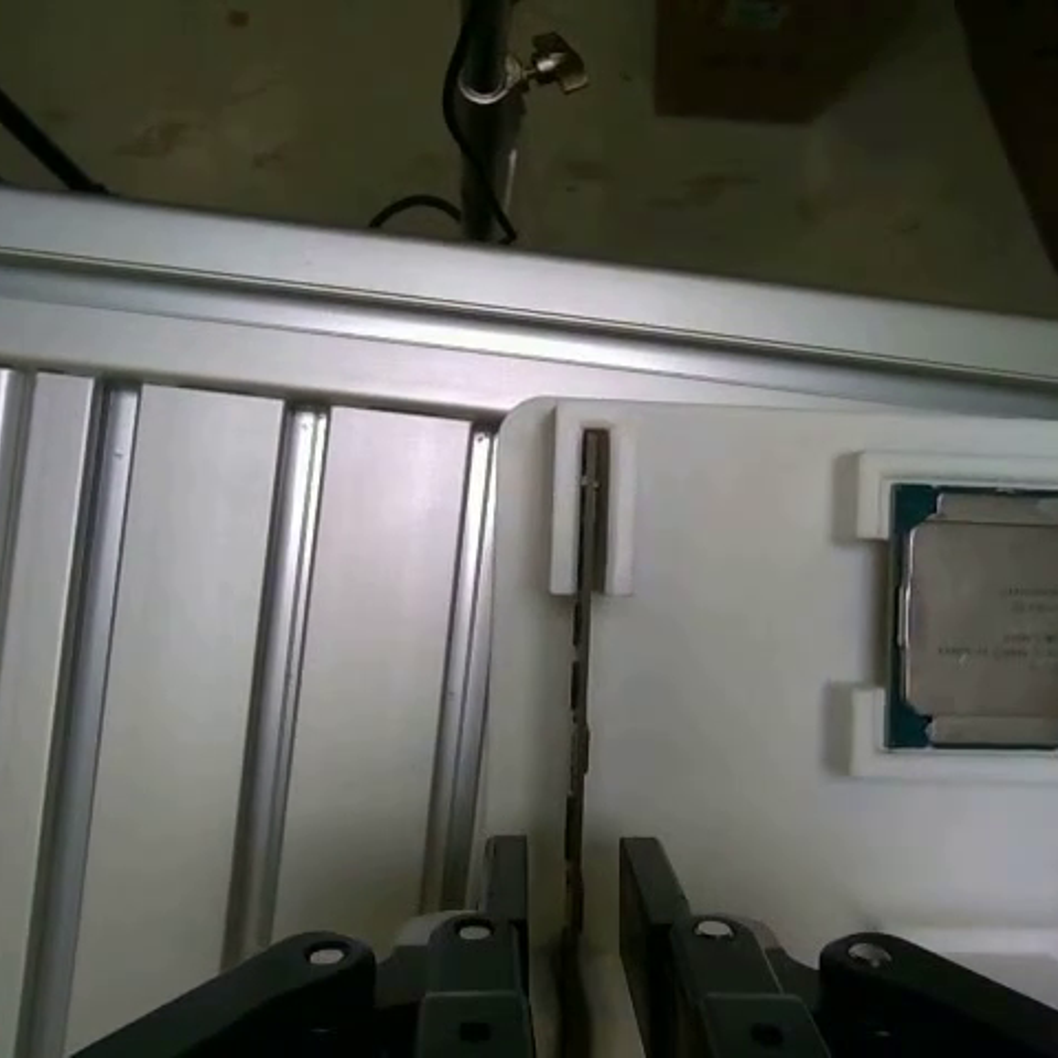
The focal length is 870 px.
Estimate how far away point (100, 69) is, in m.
1.044
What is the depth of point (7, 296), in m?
0.183
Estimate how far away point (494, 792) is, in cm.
17.7
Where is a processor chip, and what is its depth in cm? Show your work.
Pixel: (1006, 607)
Opposite edges: (997, 749), (1005, 493)
Size in pixels = sqrt((1005 - 997)^2 + (749 - 493)^2) = 256 px
Physical size: about 5.1 cm
Depth = focal length * physical size / size in pixels = 870 * 5.1 / 256 = 17.3 cm
